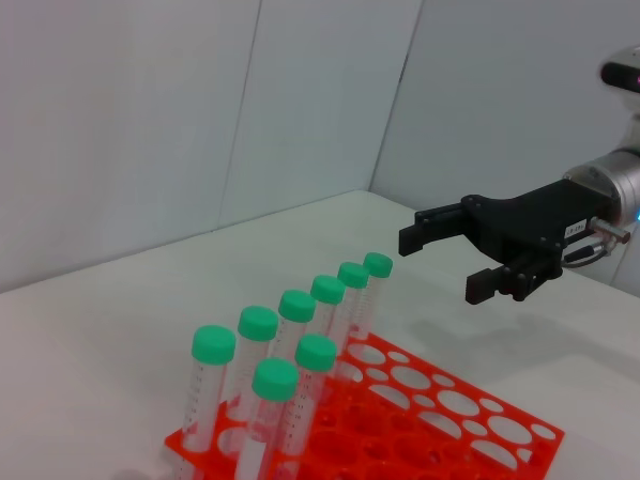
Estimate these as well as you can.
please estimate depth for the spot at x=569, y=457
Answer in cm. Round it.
49 cm
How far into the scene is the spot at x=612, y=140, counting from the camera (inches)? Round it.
35 in
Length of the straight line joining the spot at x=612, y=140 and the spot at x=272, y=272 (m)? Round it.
0.52 m
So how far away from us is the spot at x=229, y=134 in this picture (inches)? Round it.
27 in
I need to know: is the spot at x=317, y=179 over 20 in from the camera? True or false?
true
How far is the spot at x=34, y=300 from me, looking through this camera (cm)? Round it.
49 cm
